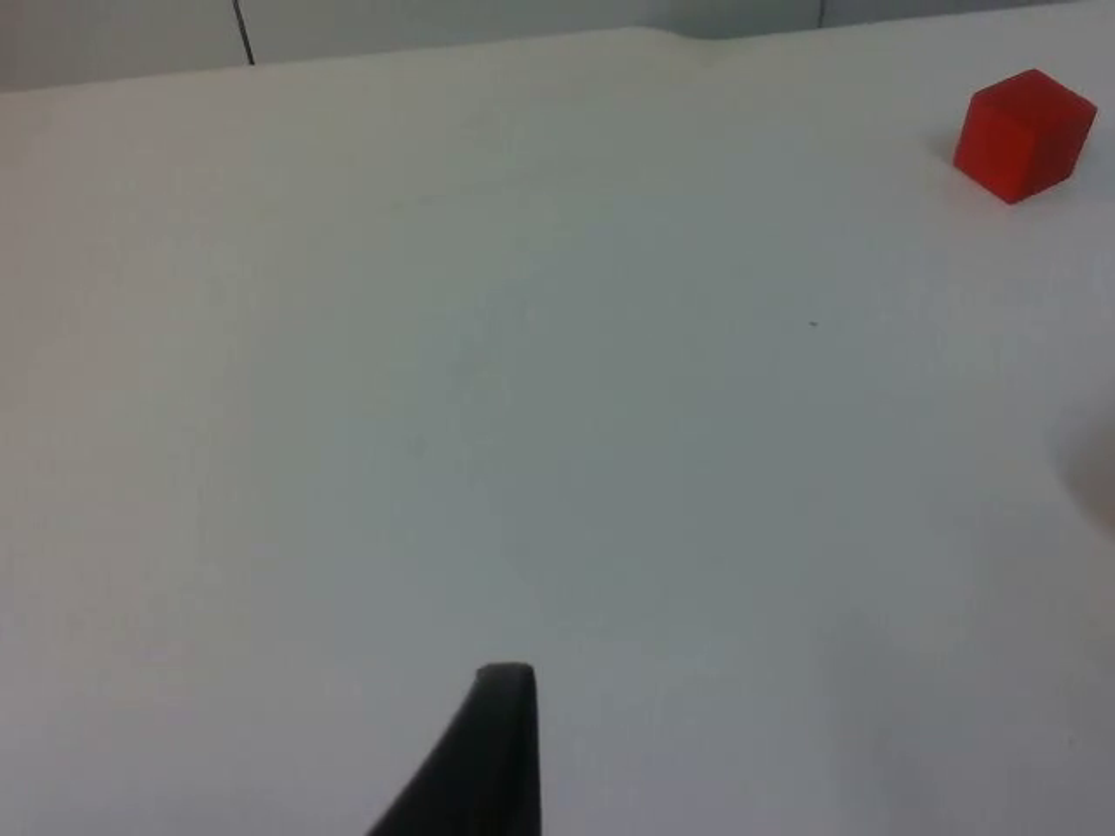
the red cube width (real): 69mm.
range to the red cube: 589mm.
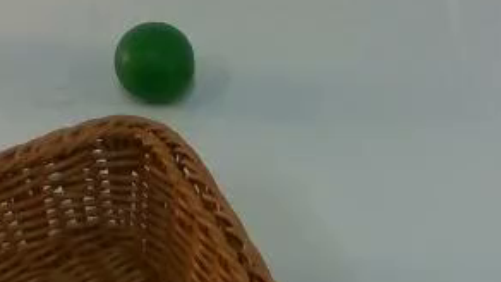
the ball width (real): 45mm.
range to the ball: 572mm.
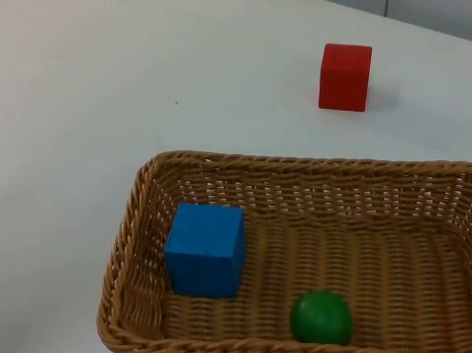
range to the blue cube at (206, 250): 427mm.
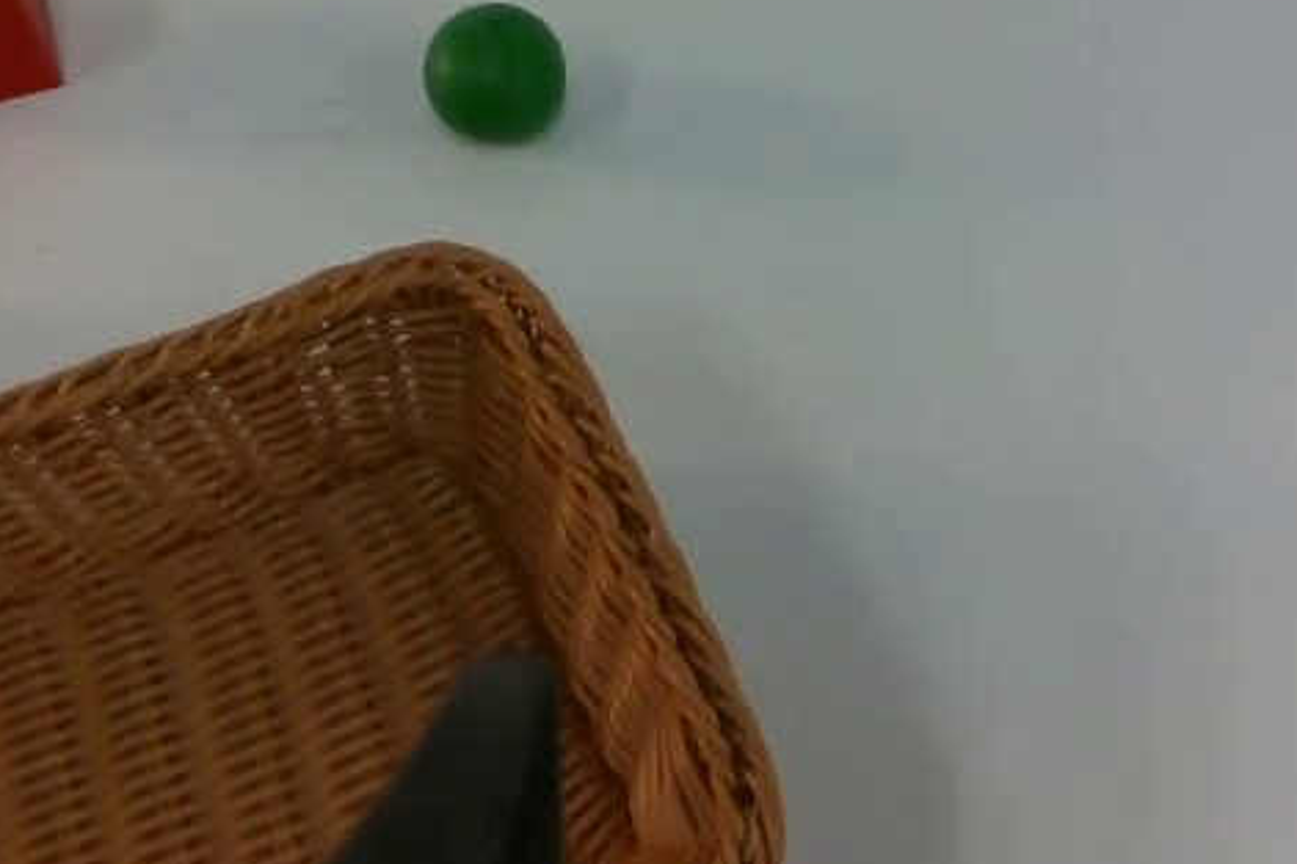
range to the green ball: 518mm.
